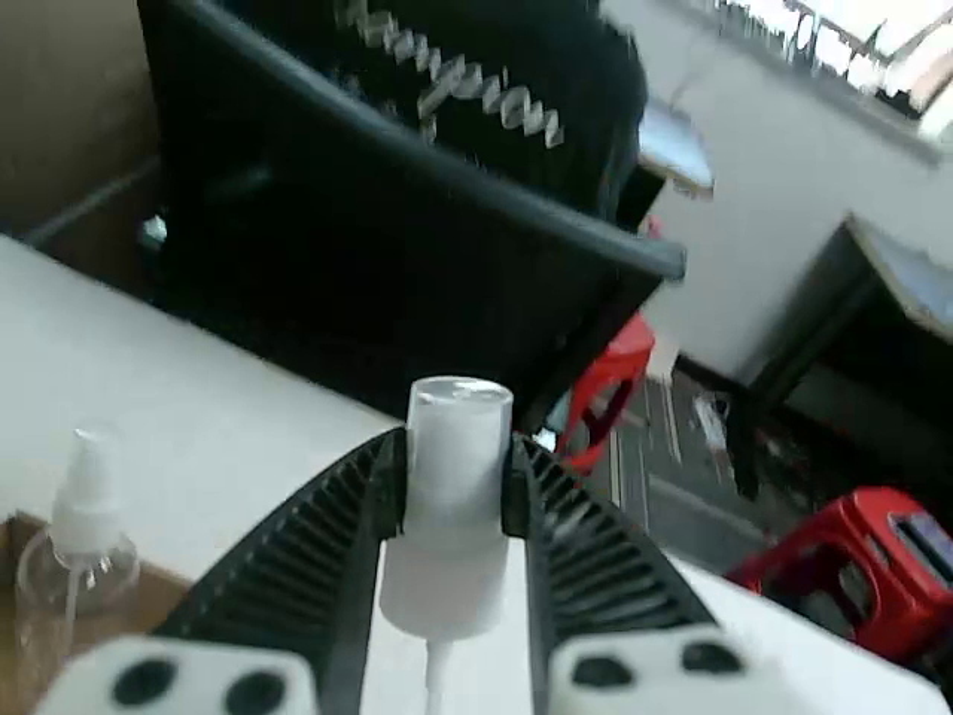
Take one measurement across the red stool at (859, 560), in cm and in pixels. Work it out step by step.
Actual size ~ 28.0 cm
Edge pixels: (837, 604), (895, 491)
Size in pixels = sqrt((895 - 837)**2 + (604 - 491)**2) = 127 px
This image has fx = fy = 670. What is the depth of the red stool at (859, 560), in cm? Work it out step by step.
Depth = focal length * actual size / size in pixels = 670 * 28.0 / 127 = 147.7 cm
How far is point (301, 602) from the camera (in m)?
0.09
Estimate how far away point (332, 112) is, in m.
0.49
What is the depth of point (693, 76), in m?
1.97
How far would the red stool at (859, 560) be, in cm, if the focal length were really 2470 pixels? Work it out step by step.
Depth = focal length * actual size / size in pixels = 2470 * 28.0 / 127 = 544.6 cm
